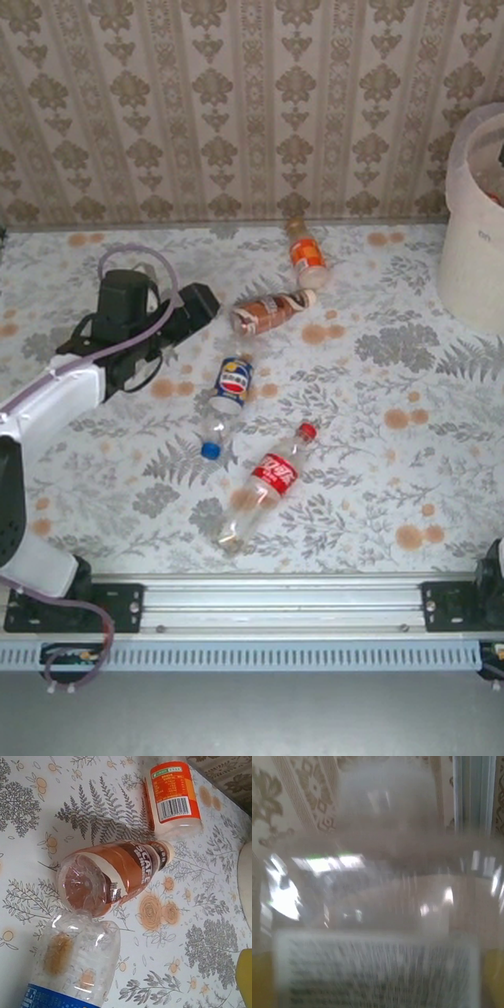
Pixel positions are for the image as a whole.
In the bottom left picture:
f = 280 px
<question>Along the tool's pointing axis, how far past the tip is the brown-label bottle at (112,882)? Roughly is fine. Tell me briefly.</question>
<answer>The axial distance from the jaws to the brown-label bottle at (112,882) is 0.12 m.</answer>
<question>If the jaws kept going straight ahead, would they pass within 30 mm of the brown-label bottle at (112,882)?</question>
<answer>no</answer>
